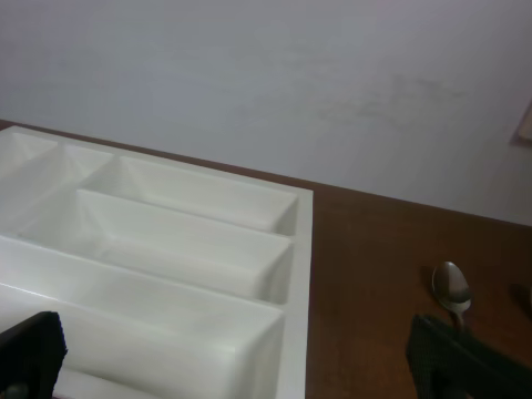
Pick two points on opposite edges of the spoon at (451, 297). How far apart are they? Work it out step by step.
True span ≈ 3.4 cm
Endpoints: (440, 303), (468, 289)
Apparent span = √((468 - 440)² + (303 - 289)²) = 31 px
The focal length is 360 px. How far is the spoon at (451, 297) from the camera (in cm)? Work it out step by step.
Distance from the camera = focal length × true span / apparent span = 360 × 3.4 / 31 = 39.5 cm
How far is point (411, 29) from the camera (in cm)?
48.8
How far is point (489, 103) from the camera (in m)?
0.511
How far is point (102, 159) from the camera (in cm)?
48.8
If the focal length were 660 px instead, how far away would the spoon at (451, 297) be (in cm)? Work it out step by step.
Distance from the camera = focal length × true span / apparent span = 660 × 3.4 / 31 = 72.4 cm
